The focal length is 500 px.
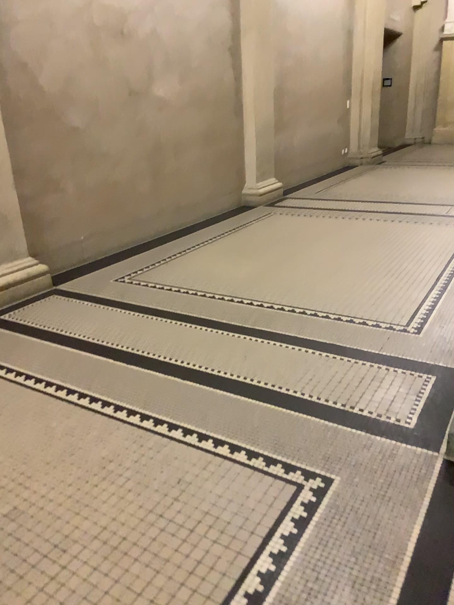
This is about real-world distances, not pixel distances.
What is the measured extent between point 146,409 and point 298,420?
700mm

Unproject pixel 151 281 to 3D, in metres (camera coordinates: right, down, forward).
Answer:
(-0.60, -0.12, 4.03)

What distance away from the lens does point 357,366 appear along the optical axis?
8.54 ft

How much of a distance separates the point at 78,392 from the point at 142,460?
678mm

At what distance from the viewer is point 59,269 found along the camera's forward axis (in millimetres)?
4422

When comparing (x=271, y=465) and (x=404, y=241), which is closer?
(x=271, y=465)

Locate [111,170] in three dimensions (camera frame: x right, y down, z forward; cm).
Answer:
(-109, -119, 477)

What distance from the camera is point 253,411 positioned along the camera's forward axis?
2.28 m

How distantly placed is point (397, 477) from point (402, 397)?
546 mm

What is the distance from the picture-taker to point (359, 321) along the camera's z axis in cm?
311

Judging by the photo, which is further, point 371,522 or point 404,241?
point 404,241

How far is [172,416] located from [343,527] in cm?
91

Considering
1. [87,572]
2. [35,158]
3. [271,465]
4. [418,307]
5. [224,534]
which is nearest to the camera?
[87,572]

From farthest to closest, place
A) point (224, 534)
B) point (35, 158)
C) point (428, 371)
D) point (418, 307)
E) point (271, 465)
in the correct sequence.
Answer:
point (35, 158) > point (418, 307) > point (428, 371) > point (271, 465) > point (224, 534)

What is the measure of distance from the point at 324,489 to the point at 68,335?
1.94 metres

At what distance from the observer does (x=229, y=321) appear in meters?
3.22

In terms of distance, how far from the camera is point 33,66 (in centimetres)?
385

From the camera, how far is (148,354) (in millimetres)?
2838

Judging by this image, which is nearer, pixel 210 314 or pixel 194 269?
pixel 210 314

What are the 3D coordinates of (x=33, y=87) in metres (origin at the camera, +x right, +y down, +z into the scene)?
(-1.49, -1.61, 3.88)

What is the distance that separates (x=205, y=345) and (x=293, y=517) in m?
1.37

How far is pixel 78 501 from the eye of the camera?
1.79 metres

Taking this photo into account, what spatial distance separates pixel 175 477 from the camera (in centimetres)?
188
